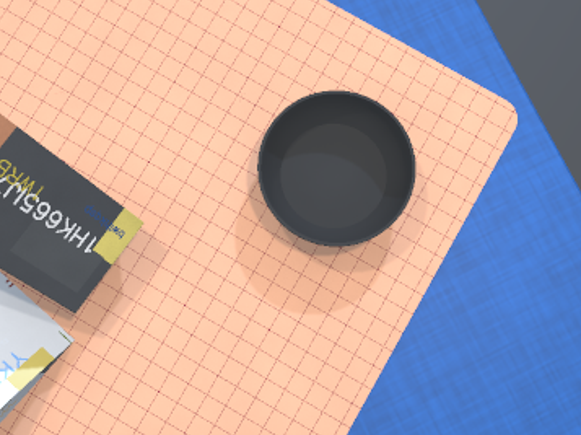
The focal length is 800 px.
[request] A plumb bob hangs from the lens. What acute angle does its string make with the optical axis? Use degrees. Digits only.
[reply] 9
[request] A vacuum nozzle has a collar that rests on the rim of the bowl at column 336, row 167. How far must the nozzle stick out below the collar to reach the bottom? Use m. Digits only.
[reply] 0.025
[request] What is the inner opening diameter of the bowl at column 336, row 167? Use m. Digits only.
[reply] 0.091
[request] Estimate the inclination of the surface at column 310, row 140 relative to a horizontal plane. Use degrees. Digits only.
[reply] 1
